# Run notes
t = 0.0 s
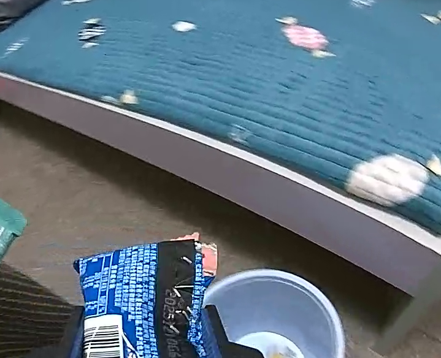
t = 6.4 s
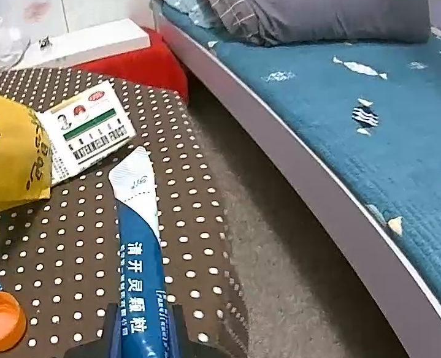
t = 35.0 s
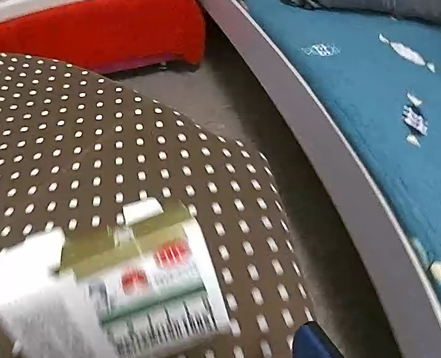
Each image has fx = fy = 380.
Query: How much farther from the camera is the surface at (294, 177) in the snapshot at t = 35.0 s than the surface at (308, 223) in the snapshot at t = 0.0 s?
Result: 0.562m
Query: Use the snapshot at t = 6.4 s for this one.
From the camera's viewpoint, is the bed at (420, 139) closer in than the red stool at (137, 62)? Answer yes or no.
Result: Yes
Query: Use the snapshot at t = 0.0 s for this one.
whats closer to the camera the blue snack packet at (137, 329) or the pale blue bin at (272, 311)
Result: The blue snack packet
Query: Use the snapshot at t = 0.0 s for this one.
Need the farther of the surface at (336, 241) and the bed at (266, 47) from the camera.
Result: The bed at (266, 47)
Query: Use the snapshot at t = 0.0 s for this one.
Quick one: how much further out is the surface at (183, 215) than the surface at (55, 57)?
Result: 0.189m
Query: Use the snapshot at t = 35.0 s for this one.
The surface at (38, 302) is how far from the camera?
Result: 0.110m
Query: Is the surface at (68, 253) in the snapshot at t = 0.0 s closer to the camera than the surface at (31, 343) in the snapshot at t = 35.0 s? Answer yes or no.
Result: No
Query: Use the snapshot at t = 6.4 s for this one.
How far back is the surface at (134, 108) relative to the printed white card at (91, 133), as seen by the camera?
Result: 0.070m
